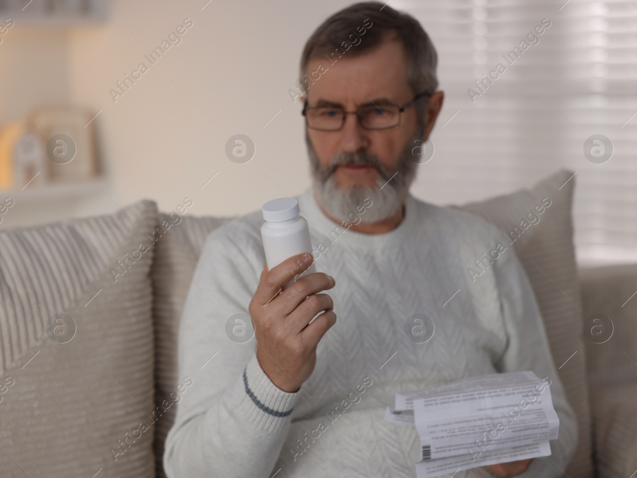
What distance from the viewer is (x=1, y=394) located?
1032mm

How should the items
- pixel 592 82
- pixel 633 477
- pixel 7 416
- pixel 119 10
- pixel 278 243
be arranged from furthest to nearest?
pixel 119 10 > pixel 592 82 > pixel 633 477 > pixel 7 416 > pixel 278 243

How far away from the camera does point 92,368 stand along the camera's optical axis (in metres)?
1.11

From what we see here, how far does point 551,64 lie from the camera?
7.55 feet

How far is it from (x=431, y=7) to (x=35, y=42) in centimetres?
157

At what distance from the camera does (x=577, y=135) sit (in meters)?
2.29

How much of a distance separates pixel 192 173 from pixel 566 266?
5.21ft

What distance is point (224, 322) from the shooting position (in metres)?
1.06

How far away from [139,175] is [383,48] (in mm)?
1757

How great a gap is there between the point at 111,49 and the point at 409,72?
1.84m

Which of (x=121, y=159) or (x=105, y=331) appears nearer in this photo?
(x=105, y=331)

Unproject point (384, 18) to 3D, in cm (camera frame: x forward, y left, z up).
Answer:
(124, -12, 41)

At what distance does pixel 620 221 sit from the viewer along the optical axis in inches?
88.9

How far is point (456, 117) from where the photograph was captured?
2519mm

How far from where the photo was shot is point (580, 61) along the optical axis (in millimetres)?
2252

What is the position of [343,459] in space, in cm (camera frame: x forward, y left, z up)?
(105, -4, -35)

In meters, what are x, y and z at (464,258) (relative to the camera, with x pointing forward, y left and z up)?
(1.30, -0.29, -0.04)

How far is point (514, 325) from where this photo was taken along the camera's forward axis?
127 centimetres

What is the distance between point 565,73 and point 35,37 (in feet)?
6.68

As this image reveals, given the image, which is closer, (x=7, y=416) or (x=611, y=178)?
(x=7, y=416)

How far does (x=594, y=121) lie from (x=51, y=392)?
193cm

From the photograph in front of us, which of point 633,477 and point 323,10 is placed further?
point 323,10

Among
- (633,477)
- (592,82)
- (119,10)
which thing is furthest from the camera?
(119,10)
